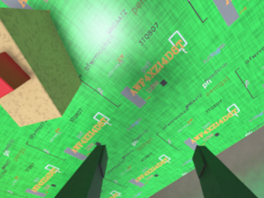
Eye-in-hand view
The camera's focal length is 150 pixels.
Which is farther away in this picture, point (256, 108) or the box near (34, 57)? Farther: point (256, 108)
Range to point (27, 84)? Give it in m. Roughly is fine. Maybe 0.14 m.
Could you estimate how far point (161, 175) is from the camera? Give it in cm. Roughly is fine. It's roughly 37 cm from the lens.
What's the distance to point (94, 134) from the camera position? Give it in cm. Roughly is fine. I'd estimate 30 cm.
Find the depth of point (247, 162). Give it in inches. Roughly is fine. Looks like 15 in.
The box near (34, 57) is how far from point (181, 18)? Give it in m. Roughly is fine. Approximately 0.18 m.
